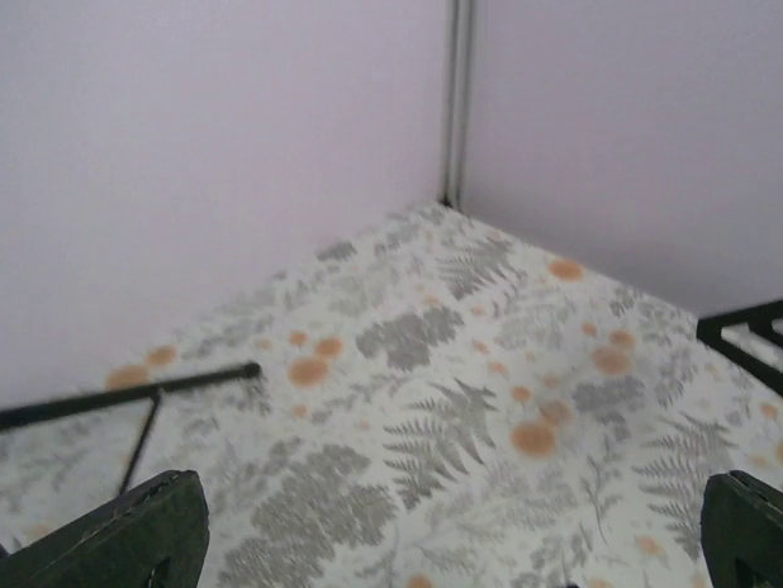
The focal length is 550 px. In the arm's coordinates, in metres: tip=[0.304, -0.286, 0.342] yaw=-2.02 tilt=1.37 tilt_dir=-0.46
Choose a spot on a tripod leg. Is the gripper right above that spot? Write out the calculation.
Tripod leg: pixel (123, 397)
Going straight down, the gripper lands: below the picture
Gap right in the picture ≈ -0.215 m
Gap up in the picture ≈ 0.200 m
Picture right, in the arm's axes = (cos(yaw), sin(yaw)) = (cos(-2.02), sin(-2.02)) = (-0.434, -0.901)
Picture up, in the arm's axes = (-sin(yaw), cos(yaw)) = (0.901, -0.434)
Move = gap right × picture right + gap up × picture up = -0.215 × (-0.434, -0.901) + 0.200 × (0.901, -0.434) = (0.274, 0.107) m
Target = tip + move = (0.304, -0.286) + (0.274, 0.107) = (0.578, -0.179) m
Distance to move = √(0.274² + 0.107²) = 0.294 m
Lined up (within 0.02 m)? 0.294 ≥ 0.02, so no
